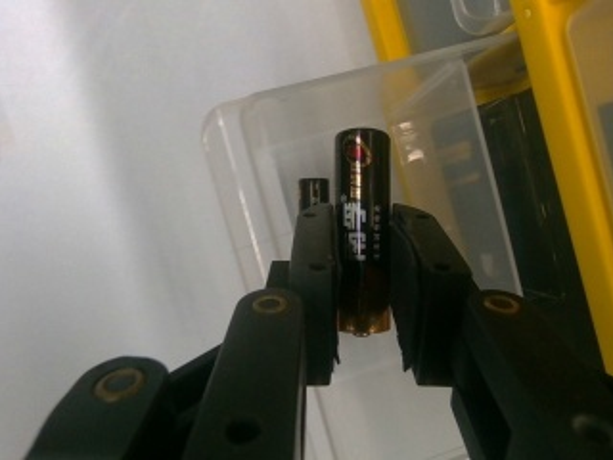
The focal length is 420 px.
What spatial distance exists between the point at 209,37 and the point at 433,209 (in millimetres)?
140

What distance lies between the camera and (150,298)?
0.211m

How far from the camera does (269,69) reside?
0.214m

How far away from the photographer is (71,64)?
0.671ft

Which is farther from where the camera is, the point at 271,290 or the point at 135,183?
the point at 135,183

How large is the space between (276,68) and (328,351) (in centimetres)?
17.4

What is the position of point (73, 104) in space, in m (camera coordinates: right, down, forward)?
(-0.112, -0.060, 0.205)

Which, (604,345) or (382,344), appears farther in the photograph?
(382,344)

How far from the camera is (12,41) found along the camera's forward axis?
0.661 feet

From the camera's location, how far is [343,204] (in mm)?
103

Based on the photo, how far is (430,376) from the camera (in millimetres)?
80

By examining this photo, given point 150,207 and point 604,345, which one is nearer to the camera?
point 604,345

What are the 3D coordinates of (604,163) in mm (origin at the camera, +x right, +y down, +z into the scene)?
(80, -18, 107)

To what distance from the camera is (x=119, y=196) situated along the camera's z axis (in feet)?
0.685

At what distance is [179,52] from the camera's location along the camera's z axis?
0.210 meters

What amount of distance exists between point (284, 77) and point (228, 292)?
0.374ft

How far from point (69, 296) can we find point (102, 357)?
3.4cm

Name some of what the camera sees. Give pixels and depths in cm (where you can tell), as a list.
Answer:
- white table (98, 288): 20.9 cm
- open clear drawer (251, 161)
